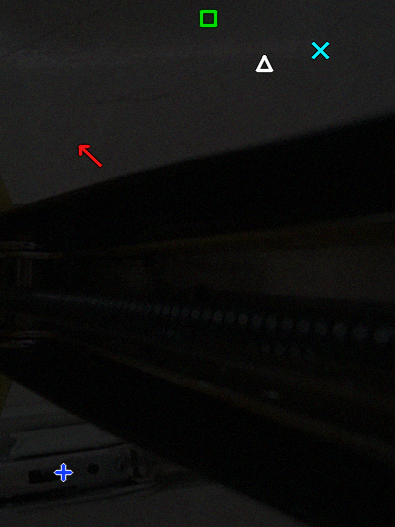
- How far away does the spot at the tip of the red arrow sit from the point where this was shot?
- 7.5 in
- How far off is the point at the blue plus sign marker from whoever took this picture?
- 6.4 in
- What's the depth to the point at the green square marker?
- 7.8 in
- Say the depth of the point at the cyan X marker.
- 8.0 in
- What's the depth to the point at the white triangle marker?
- 7.9 in
